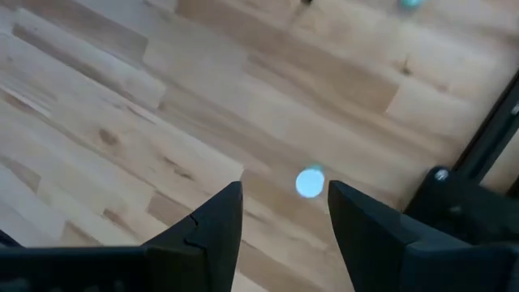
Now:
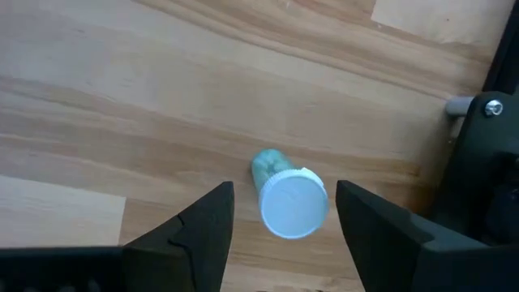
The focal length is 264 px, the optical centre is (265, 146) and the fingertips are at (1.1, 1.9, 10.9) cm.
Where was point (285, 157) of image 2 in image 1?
[322, 170]
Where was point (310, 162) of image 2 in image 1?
[333, 174]
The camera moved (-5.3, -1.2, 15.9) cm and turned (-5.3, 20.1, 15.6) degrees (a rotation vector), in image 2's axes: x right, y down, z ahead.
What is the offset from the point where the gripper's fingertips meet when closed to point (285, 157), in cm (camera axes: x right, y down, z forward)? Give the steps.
Same point in image 1: (322, 170)
Lens distortion: small
Corrected for the turn = (322, 170) rotated by (5.3, -20.1, -15.6) degrees = (230, 142)
Parallax in x = 230 - 285 = -55 px
Pixels from centre = 230 - 265 = -35 px
Depth = (focal length * move right - pixels from centre * move ahead) / parallax = (264 * (-5.3) - (-35) * 15.9) / (-55) = (-1399.2 - (-556.5)) / (-55) = -842.7 / (-55) = 15.3 cm
Right of the camera = (x - centre x) * depth / focal length = (285 - 265) * 15.3 / 264 = 1.2 cm
Down from the camera = (y - centre y) * depth / focal length = (157 - 146) * 15.3 / 264 = 0.6 cm
From the fingertips = (right, down, depth) - fingertips = (1.2, 0.6, 15.3) - (1.1, 1.9, 10.9) = (0.1, -1.3, 4.4) cm
Between the fingers? no
